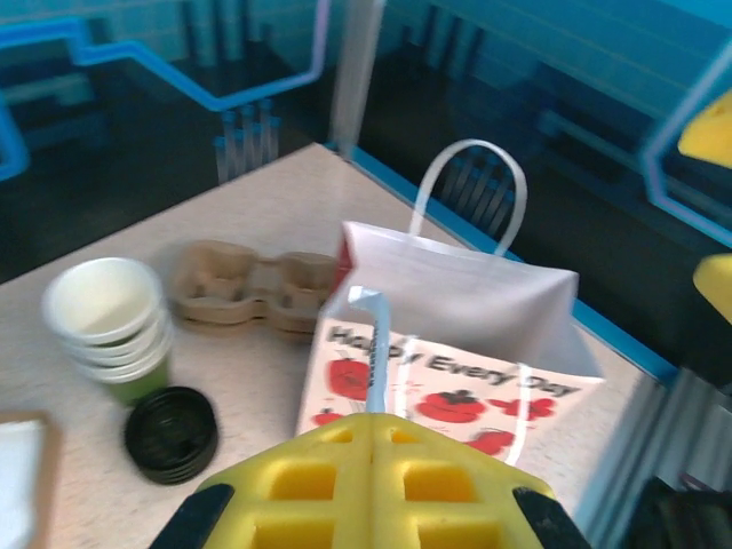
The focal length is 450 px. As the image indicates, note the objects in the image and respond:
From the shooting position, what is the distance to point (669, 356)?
69.2 centimetres

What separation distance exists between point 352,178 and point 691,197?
0.532m

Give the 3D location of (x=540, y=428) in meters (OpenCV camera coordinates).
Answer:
(0.148, 0.131, 0.376)

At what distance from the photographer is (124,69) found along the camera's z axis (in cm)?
53.4

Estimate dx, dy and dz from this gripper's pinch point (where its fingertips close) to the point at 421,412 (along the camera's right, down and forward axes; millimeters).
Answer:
(46, 83, 283)

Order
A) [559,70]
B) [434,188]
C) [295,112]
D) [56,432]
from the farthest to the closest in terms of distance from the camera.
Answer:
[434,188] > [295,112] > [559,70] > [56,432]

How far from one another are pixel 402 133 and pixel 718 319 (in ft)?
1.916

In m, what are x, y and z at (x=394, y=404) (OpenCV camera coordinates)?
(0.023, 0.108, 0.370)

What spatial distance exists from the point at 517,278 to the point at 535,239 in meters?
0.395

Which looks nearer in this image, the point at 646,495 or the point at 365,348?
the point at 365,348

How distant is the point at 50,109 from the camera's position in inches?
19.66

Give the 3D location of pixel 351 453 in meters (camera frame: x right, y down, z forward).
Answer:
(-0.002, 0.029, 0.073)

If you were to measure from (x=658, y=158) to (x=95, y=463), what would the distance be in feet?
2.484

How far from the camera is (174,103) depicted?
61.1 cm

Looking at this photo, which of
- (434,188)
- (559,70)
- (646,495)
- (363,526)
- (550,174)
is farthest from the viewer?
(434,188)

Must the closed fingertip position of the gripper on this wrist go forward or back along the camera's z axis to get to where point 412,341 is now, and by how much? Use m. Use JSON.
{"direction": "forward", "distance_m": 0.211}

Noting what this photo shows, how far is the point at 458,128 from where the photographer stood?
2.477ft

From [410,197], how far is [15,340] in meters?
0.644

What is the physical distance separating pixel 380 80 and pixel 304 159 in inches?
7.97

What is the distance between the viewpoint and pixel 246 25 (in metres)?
0.622

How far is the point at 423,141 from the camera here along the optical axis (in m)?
0.817

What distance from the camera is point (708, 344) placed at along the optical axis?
64.3 cm

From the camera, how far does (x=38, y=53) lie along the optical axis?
46.1 centimetres

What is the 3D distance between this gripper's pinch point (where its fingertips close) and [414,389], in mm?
268

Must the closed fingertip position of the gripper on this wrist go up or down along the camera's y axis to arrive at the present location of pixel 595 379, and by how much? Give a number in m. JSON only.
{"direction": "down", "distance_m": 0.041}

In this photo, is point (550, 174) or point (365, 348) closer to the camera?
point (365, 348)

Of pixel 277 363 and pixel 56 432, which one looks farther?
pixel 277 363
